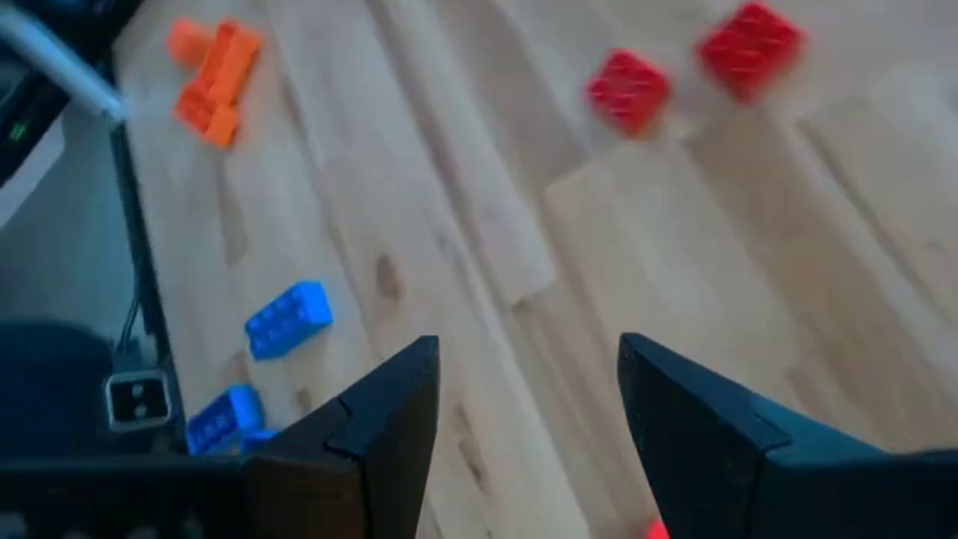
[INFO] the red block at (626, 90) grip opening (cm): 3.4
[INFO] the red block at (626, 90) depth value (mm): 240
